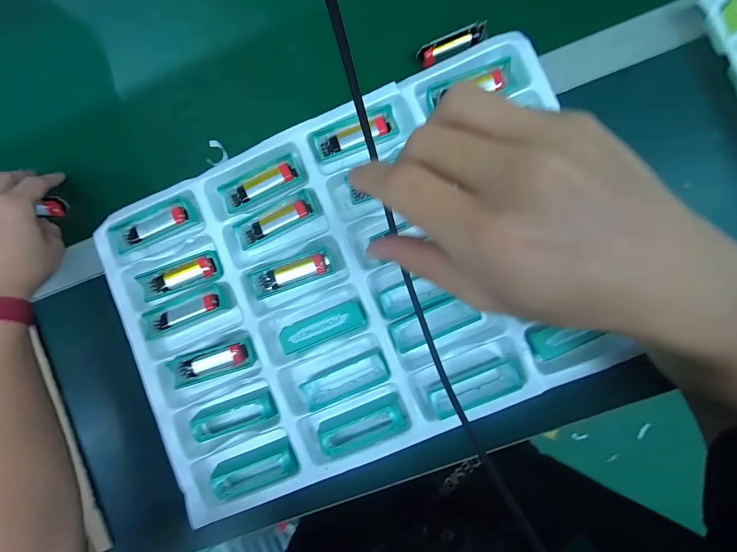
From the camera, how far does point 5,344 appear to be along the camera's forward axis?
10.28 inches

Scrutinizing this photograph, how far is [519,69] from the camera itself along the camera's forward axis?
31.2 centimetres

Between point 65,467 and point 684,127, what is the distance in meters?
0.638

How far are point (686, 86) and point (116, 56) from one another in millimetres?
584

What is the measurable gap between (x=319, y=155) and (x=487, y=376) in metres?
0.264

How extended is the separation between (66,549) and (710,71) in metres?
0.666

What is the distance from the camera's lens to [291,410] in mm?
318

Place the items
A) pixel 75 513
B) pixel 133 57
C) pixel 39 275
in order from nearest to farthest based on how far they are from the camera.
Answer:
pixel 75 513, pixel 39 275, pixel 133 57

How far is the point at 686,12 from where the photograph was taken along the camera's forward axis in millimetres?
313

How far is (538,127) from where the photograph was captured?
11.9cm

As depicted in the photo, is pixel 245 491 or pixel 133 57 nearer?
pixel 245 491

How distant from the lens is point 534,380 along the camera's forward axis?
30.0 cm

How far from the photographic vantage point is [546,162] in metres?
0.111

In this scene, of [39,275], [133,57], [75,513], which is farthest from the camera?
[133,57]

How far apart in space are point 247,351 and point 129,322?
121 mm

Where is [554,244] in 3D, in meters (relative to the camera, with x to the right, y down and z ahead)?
(0.060, -0.010, 0.110)

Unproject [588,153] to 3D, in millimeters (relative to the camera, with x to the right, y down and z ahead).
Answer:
(74, -41, 115)

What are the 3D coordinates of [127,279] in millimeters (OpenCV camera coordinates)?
(-240, 3, 340)

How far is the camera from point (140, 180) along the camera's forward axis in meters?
0.403

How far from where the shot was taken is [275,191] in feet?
1.086

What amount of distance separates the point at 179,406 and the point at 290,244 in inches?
7.56

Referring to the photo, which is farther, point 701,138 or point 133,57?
point 133,57
